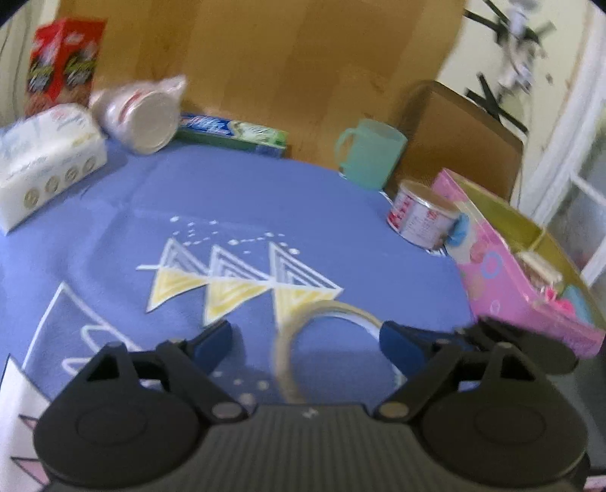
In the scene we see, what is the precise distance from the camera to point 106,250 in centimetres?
15.8

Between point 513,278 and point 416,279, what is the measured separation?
95mm

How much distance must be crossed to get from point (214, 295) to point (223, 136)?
0.921 ft

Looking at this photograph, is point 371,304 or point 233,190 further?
point 233,190

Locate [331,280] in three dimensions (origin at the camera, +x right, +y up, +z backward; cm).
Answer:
(1.6, -1.5, -21.5)

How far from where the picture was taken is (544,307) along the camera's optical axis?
17.5 cm

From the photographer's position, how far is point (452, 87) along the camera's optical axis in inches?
16.45

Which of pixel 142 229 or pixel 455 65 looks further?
pixel 455 65

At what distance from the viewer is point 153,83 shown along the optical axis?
0.960ft

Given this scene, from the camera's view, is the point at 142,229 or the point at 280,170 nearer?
the point at 142,229

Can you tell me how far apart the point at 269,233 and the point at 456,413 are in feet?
0.668

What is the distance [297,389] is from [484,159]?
1.915 feet

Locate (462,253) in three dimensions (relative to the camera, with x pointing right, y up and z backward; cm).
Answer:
(17.4, 0.9, -29.2)

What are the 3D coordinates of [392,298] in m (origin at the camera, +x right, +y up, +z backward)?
(0.066, -0.031, -0.221)

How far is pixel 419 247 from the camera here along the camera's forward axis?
12.18 inches

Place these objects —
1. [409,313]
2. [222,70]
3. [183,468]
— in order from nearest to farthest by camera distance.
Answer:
1. [183,468]
2. [409,313]
3. [222,70]

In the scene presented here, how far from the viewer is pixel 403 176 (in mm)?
491

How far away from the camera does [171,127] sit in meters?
0.304

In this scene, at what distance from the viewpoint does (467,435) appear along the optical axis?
4.7 cm

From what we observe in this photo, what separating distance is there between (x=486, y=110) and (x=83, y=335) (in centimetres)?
69.1

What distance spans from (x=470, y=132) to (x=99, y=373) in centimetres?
61.7

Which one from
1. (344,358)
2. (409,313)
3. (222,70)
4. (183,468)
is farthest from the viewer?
(222,70)

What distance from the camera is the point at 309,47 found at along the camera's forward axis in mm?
353
